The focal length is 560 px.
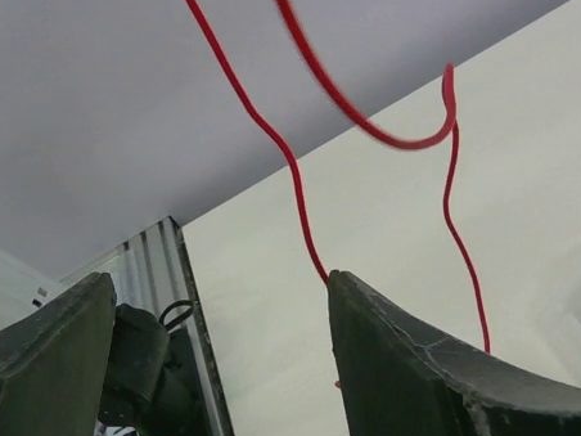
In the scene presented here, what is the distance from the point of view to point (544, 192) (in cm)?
55.6

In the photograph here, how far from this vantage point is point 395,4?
709mm

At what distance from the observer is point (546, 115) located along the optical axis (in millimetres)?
619

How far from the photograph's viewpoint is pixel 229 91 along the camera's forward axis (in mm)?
706

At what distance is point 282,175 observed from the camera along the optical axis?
2.423 feet

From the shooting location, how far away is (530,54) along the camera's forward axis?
0.693 m

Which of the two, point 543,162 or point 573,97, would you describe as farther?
point 573,97

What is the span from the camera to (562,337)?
444mm

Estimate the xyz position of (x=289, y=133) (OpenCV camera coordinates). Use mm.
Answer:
(-3, -117, 770)

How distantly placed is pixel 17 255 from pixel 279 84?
1.430 feet

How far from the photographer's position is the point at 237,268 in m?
0.659

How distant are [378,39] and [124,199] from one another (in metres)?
0.399

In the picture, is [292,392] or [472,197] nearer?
[292,392]

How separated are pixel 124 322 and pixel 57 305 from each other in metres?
0.363

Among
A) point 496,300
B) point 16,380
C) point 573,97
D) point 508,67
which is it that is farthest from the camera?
point 508,67

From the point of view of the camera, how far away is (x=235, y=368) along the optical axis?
0.563m

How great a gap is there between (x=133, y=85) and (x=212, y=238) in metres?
0.216

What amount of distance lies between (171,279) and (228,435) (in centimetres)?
23.6

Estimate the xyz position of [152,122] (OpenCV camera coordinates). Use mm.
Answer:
(-178, -122, 697)

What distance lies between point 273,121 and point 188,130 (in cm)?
11.5

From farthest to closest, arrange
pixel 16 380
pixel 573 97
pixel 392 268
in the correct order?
pixel 573 97 → pixel 392 268 → pixel 16 380

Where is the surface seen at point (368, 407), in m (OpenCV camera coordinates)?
(0.015, 0.037, 0.112)

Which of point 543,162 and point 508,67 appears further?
point 508,67
